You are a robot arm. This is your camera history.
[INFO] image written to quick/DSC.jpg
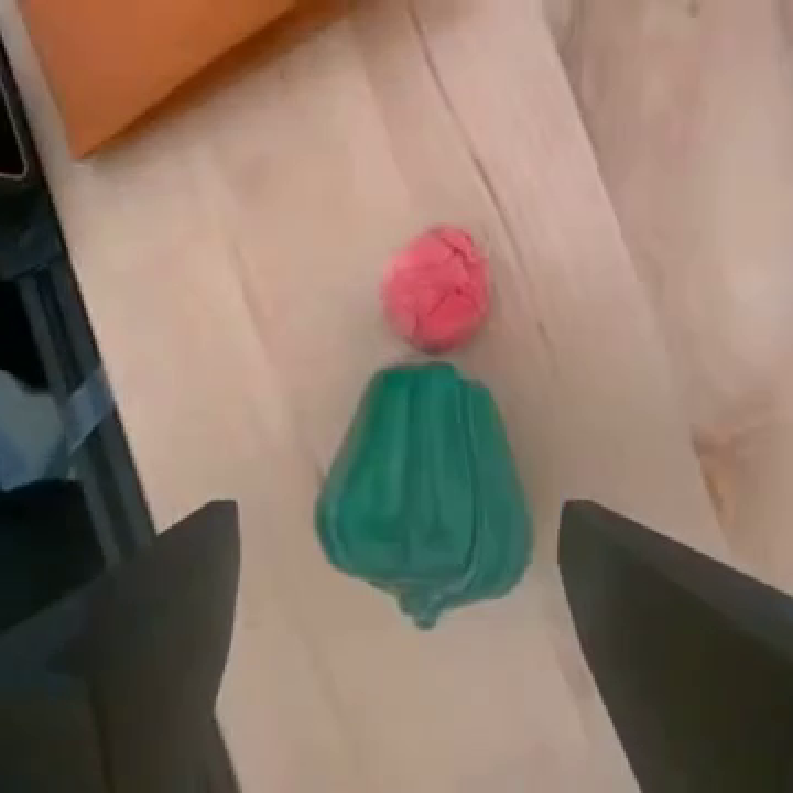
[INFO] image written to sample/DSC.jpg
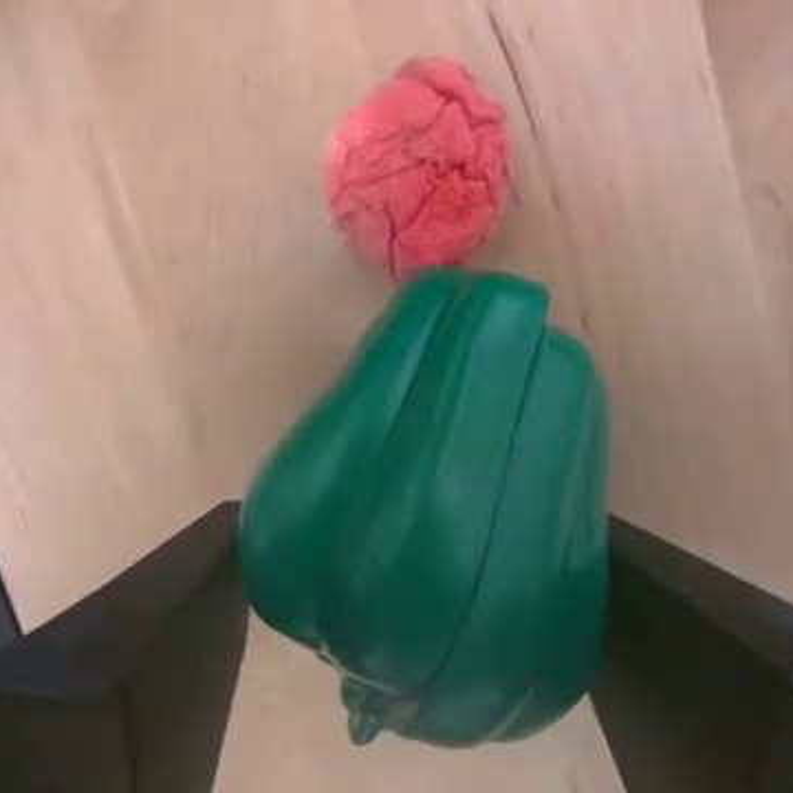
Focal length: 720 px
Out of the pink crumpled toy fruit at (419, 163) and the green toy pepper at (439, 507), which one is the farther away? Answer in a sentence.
The pink crumpled toy fruit is more distant.
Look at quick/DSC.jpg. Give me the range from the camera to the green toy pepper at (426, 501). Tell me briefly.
15.1 cm from the camera.
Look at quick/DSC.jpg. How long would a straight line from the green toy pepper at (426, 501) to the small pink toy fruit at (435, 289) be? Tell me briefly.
Roughly 5.2 cm in a straight line.
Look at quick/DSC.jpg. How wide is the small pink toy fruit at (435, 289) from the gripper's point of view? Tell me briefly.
2.6 cm
